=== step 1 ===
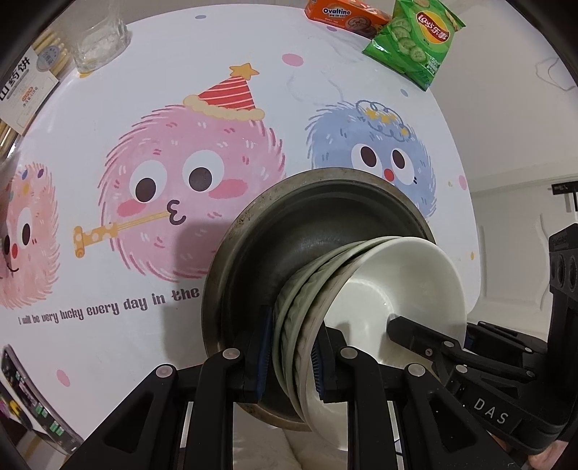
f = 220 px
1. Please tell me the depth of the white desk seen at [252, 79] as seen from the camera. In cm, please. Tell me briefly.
Around 16.4 cm.
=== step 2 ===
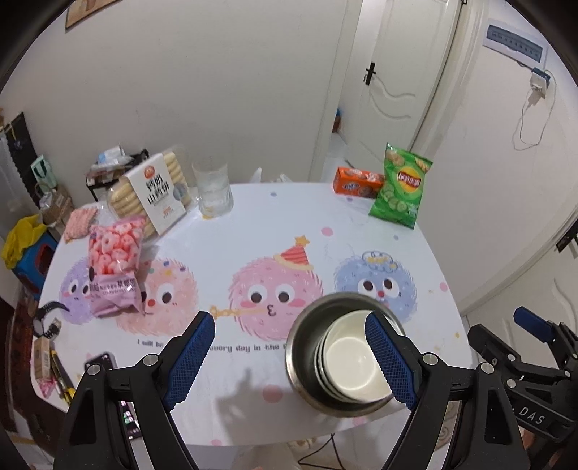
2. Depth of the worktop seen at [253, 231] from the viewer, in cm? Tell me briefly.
Looks like 43.8 cm.
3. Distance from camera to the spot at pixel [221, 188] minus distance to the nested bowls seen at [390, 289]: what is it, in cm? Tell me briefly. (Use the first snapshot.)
2.2 cm more distance.
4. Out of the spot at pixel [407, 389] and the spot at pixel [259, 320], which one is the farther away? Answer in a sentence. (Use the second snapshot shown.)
My answer is the spot at pixel [259, 320].
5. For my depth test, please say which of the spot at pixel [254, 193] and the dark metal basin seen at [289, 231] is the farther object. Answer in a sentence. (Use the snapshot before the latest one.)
The more distant is the spot at pixel [254, 193].
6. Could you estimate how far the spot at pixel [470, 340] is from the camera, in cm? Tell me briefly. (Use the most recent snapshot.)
Around 11.6 cm.
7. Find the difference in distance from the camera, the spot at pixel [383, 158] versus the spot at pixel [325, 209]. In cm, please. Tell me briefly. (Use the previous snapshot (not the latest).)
Roughly 6.8 cm farther from the camera.
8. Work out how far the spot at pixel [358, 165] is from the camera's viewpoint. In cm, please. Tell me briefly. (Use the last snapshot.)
About 182.6 cm from the camera.
